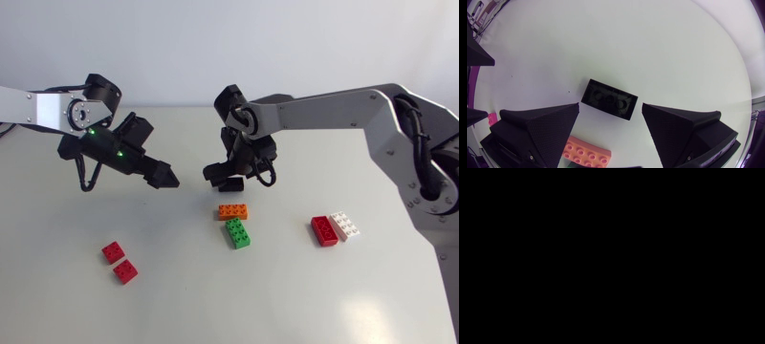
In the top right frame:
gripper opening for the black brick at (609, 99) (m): 0.032
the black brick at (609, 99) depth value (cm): 12.6
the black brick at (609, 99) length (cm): 6.4
